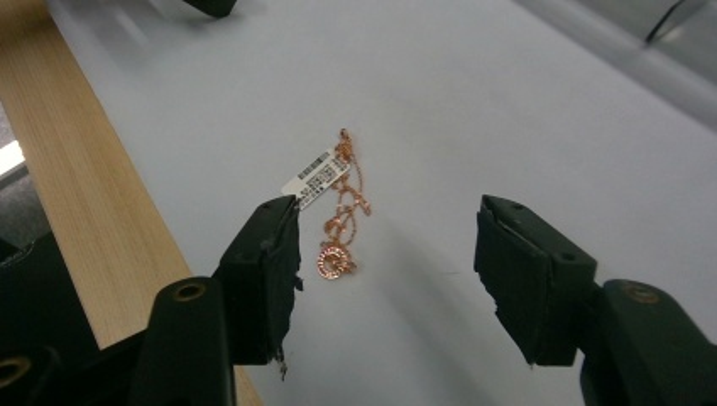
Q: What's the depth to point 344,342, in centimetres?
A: Approx. 14.0 centimetres.
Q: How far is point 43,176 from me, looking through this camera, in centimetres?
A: Approx. 20.4 centimetres.
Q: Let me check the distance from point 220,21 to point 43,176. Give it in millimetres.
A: Approx. 133 millimetres.
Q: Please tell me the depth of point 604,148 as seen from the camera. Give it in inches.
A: Approx. 6.2 inches.
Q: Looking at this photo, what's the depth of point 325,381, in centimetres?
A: Approx. 13.6 centimetres.
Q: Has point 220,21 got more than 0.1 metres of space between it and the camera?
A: Yes.
